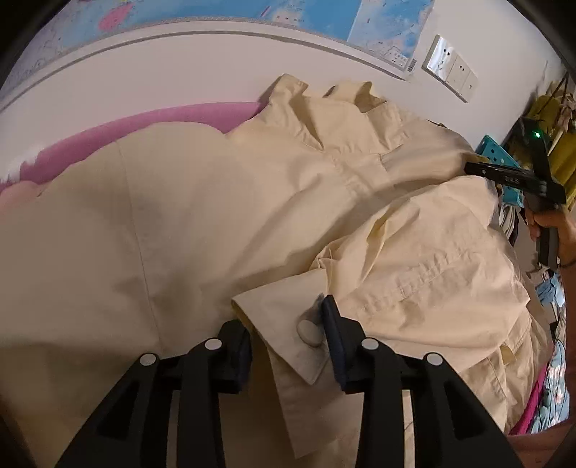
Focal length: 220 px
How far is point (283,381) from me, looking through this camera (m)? 0.089 m.
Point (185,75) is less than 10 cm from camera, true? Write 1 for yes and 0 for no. 0
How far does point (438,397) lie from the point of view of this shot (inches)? 1.7 in.
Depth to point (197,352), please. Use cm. 6.8 cm.
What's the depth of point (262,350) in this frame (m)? 0.097 m.
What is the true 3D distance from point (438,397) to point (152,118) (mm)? 323 mm.
